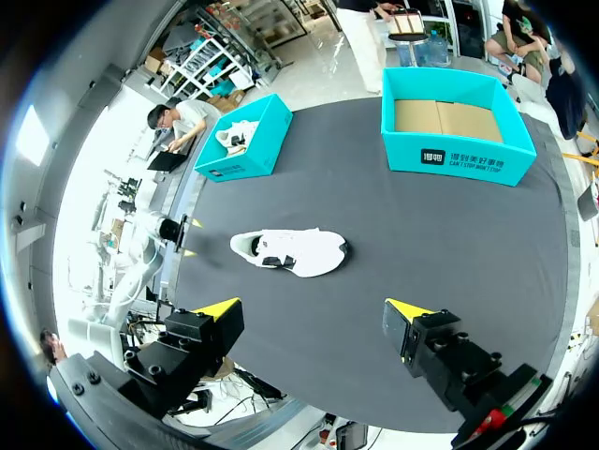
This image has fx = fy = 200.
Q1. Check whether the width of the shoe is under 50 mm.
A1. No

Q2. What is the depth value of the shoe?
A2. That's 482 mm.

